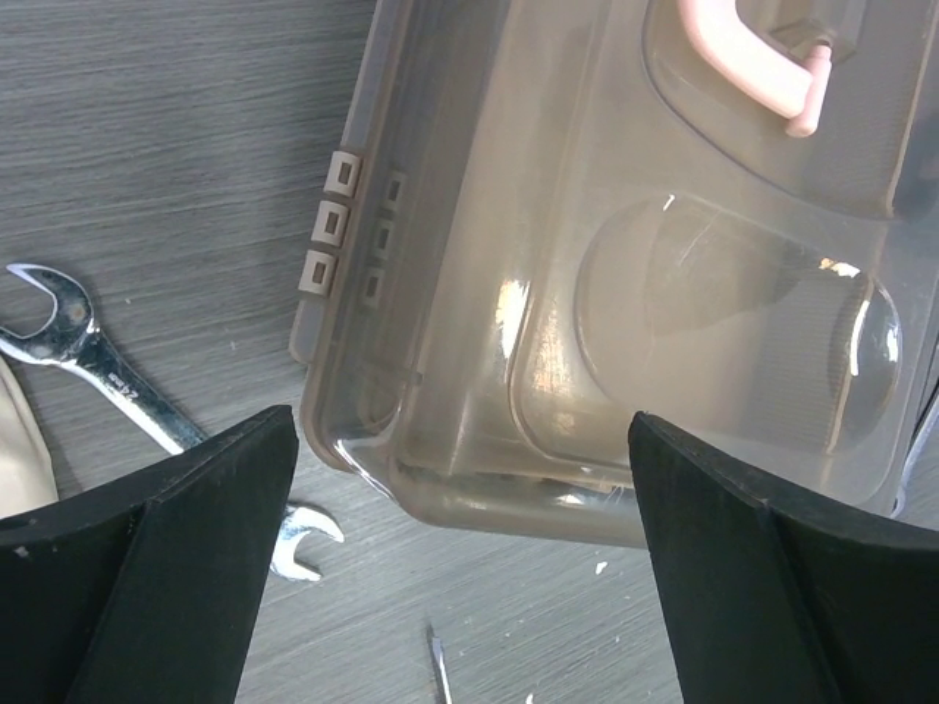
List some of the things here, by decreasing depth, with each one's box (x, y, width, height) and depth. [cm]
1. thin metal tool: [427, 626, 26, 78], 36.9 cm
2. thin metal tool: [0, 264, 343, 317], 28.2 cm
3. beige fabric: [0, 359, 57, 159], 26.6 cm

